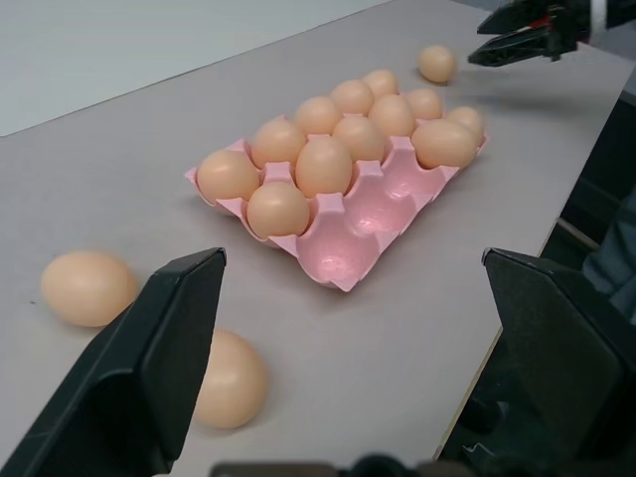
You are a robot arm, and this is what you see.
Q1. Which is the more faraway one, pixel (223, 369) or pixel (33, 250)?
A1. pixel (33, 250)

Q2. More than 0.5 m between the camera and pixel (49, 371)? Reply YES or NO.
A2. NO

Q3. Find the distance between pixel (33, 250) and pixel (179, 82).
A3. 0.223 m

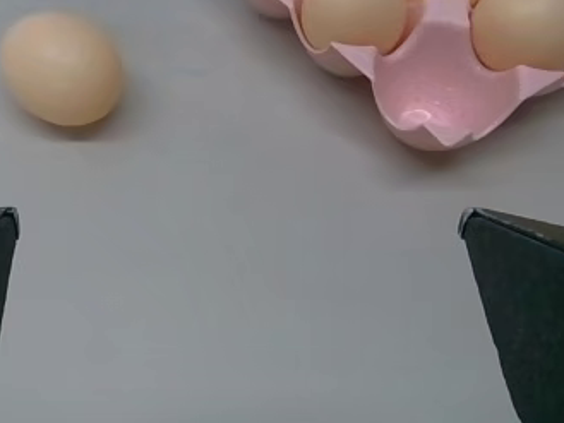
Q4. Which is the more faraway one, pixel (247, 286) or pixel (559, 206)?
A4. pixel (559, 206)

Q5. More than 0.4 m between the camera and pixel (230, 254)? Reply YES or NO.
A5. NO

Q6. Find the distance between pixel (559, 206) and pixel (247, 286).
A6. 0.114 m

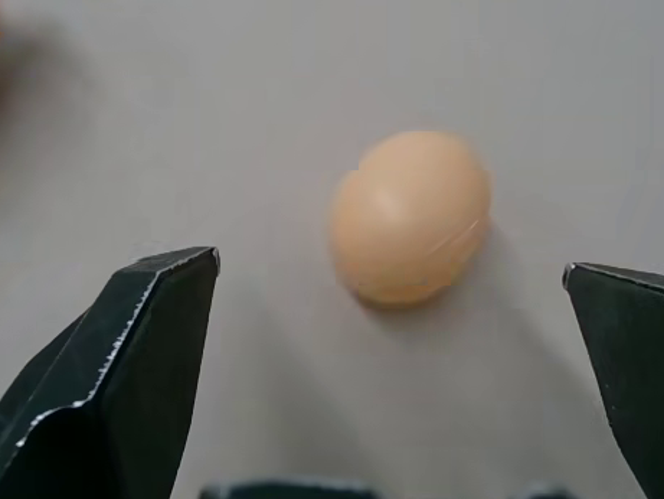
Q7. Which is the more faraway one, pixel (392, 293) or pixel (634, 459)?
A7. pixel (392, 293)

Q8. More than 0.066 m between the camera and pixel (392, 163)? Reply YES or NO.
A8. YES

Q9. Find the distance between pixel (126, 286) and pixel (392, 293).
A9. 0.082 m

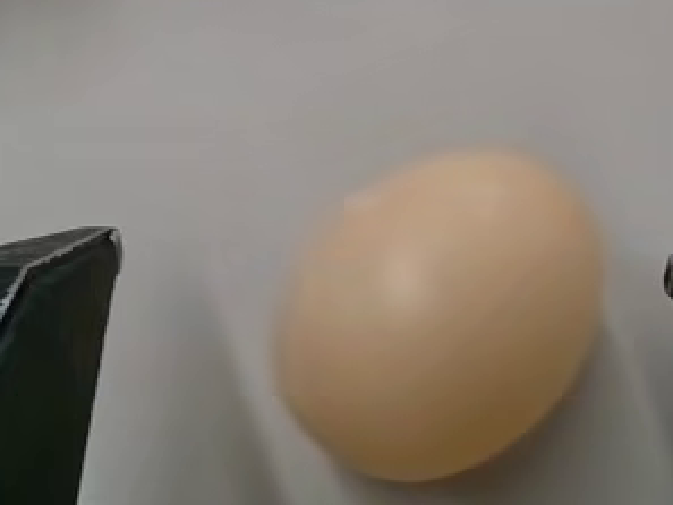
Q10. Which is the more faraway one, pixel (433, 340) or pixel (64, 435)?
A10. pixel (433, 340)

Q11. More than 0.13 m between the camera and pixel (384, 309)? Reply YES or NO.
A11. NO

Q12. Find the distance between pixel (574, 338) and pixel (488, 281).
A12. 0.015 m

